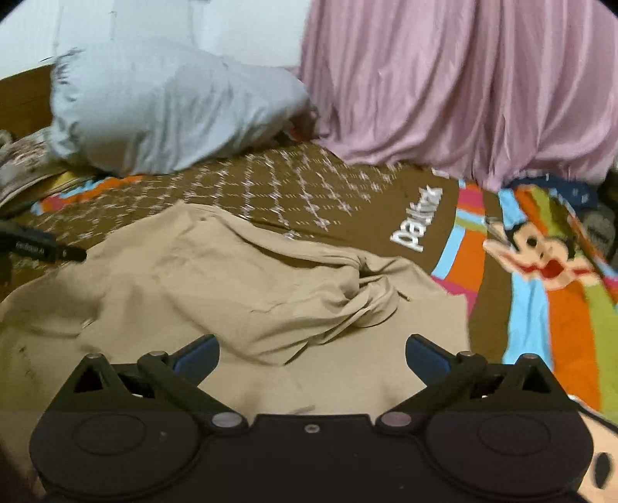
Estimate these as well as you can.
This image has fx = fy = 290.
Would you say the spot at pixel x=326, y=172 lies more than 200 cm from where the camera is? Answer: no
